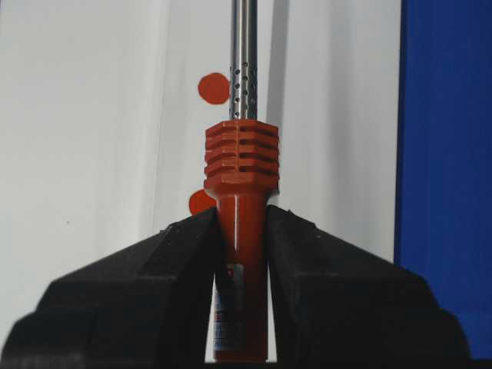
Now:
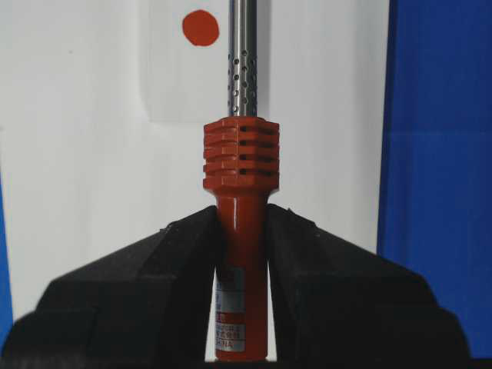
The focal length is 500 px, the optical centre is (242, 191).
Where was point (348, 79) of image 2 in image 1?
[370, 235]
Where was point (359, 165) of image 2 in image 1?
hidden
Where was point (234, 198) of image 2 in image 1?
moved
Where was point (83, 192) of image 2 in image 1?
hidden
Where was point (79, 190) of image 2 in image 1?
hidden
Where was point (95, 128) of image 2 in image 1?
hidden
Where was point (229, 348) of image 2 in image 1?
moved
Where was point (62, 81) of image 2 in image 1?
[67, 226]
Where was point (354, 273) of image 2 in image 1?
on the gripper
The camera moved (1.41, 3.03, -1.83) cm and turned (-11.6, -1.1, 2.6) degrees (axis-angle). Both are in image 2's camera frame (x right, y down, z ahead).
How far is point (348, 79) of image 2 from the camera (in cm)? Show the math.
Same point in image 1: (370, 235)
Lens distortion: small
With the camera's turn undone = (370, 235) rotated by (11.6, 1.1, -2.6) degrees = (380, 127)
Shift in y = 127 - 79 = 48 px
Pixels from centre = 127 - 191 = -64 px
Depth = (focal length * move down - pixels from centre * move ahead) / shift = (500 * 3.03 - (-64) * (-1.83)) / 48 = (1515 - 117.12) / 48 = 1397.88 / 48 = 29.1 cm
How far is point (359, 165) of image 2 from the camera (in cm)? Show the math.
Same point in image 1: hidden, so can't triangulate
Depth by eye ≈ 30.5 cm
